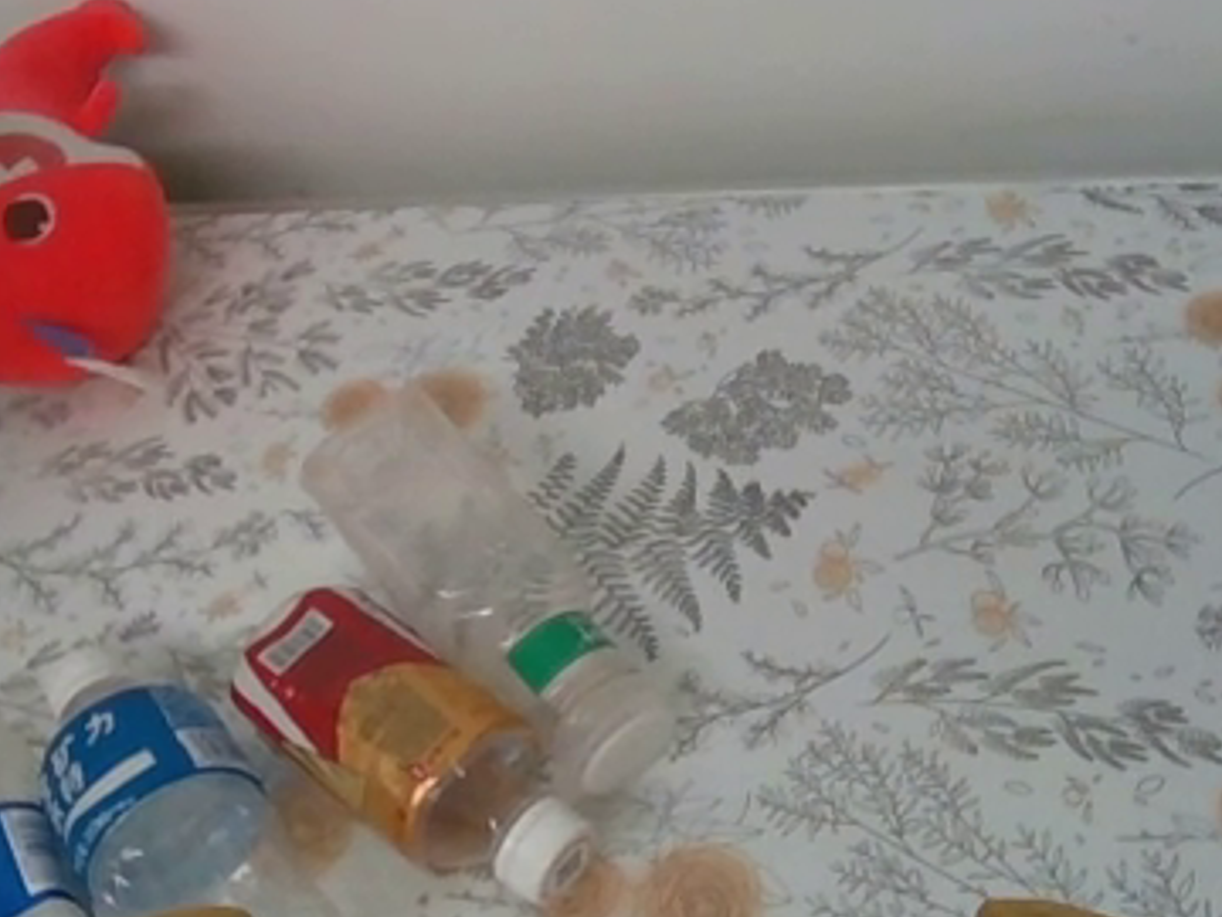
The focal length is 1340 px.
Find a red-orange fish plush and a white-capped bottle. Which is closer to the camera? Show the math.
Red-orange fish plush: at (42, 225), depth ≈ 58.3 cm
White-capped bottle: at (456, 548), depth ≈ 46.9 cm
Depths: 46.9 < 58.3
Answer: white-capped bottle
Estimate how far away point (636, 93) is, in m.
0.653
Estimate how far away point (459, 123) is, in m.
0.691
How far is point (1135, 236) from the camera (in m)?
0.547
